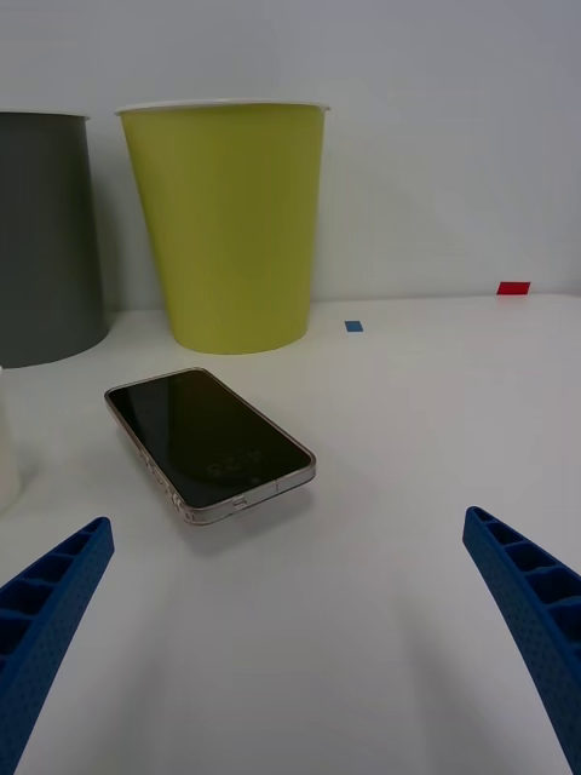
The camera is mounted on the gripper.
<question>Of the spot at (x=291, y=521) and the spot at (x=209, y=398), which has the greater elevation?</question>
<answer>the spot at (x=209, y=398)</answer>
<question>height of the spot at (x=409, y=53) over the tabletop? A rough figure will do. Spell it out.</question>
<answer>twenty-nine centimetres</answer>
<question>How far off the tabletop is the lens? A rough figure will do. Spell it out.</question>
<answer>nineteen centimetres</answer>
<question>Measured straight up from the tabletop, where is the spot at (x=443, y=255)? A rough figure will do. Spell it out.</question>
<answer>six centimetres</answer>
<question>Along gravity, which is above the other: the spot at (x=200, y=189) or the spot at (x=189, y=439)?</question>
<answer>the spot at (x=200, y=189)</answer>
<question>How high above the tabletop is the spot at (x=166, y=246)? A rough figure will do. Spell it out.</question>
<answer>eleven centimetres</answer>
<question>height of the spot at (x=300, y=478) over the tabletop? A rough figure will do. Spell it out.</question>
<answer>four centimetres</answer>
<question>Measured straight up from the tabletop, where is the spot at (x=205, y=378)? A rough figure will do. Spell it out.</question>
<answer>four centimetres</answer>
